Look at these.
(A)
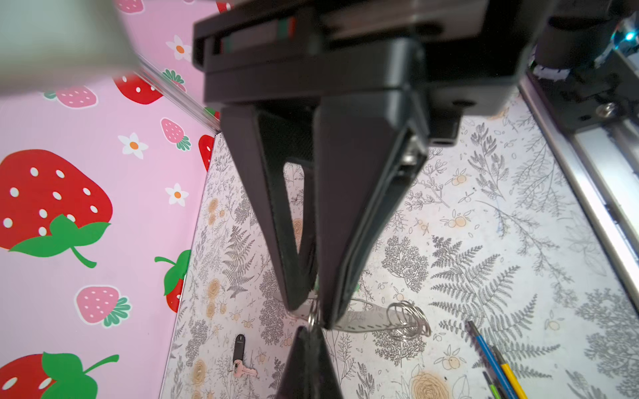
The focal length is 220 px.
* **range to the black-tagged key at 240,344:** 16.0 in.
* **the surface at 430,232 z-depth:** 12.1 in.
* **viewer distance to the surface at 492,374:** 9.1 in.
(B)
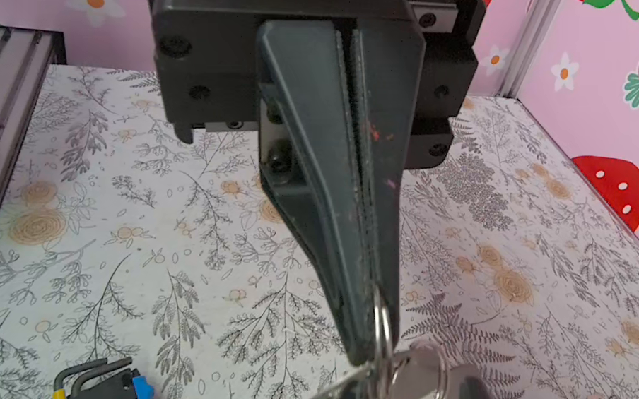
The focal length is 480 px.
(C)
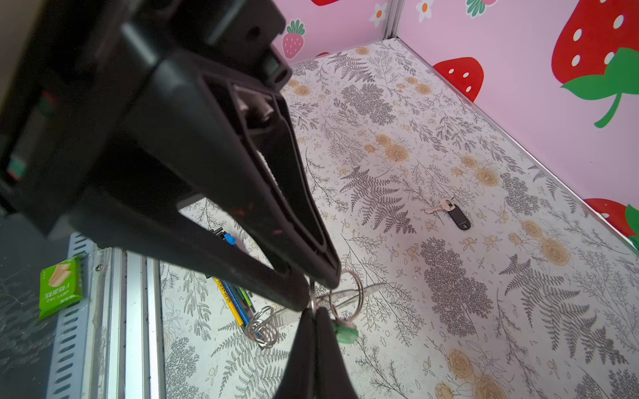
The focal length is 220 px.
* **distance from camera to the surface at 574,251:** 14.1 in.
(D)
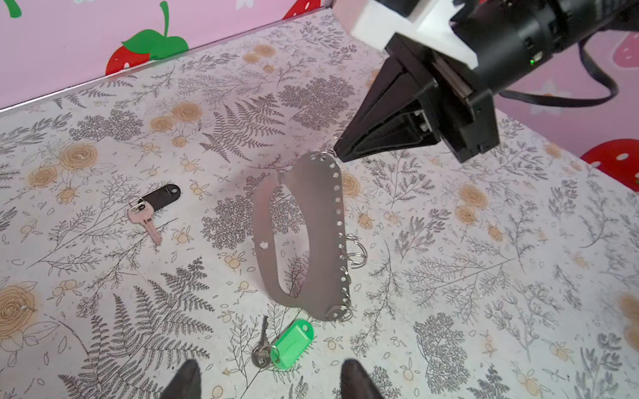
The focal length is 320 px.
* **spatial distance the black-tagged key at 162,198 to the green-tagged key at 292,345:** 7.9 in.
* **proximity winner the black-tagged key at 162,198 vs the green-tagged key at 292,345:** The green-tagged key.
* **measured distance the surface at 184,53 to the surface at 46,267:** 15.4 in.
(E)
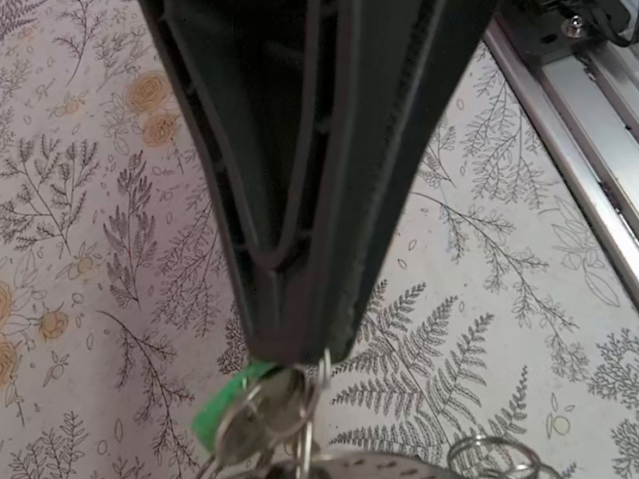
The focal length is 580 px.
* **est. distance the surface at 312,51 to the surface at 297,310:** 1.4 in.
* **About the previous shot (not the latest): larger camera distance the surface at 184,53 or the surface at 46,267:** The surface at 184,53.
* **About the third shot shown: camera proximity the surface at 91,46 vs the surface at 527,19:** The surface at 91,46.
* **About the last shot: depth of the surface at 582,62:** 14.5 in.
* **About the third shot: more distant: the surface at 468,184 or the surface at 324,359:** The surface at 468,184.
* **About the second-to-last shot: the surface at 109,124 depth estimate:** 15.1 in.
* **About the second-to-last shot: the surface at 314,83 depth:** 21.6 in.
